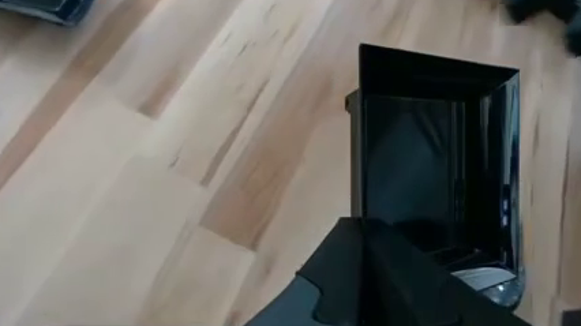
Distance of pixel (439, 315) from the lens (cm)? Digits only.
6.0
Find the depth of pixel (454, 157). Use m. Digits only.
0.126
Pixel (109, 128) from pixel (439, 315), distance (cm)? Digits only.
24.6
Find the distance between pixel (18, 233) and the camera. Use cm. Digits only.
23.5
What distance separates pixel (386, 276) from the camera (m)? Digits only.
0.077
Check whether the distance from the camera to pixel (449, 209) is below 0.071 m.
nope
